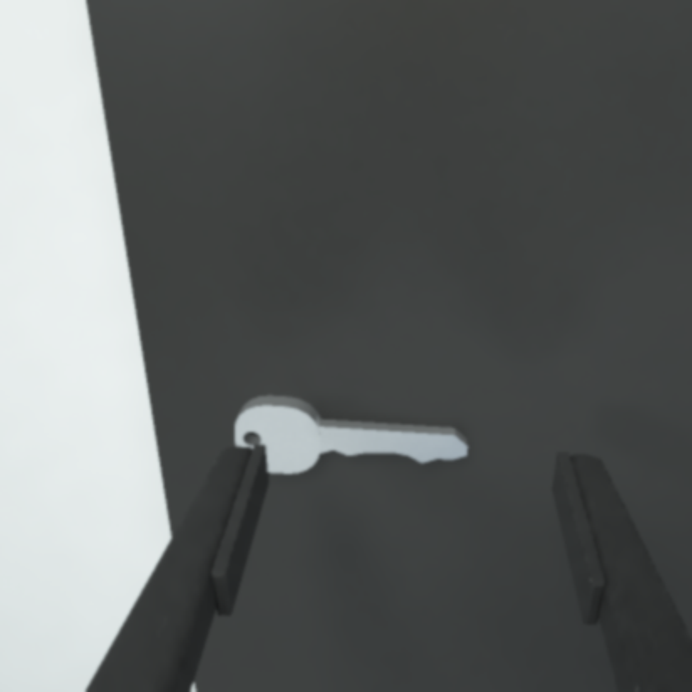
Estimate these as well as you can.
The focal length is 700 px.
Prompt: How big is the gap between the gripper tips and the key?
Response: ~34 mm.

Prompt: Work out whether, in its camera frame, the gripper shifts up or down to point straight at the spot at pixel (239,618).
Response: Down.

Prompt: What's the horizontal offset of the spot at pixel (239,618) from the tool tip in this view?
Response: Left 46 mm.

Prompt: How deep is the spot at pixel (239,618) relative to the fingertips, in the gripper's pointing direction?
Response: ~28 mm.

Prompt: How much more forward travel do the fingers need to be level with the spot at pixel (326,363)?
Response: ~27 mm.

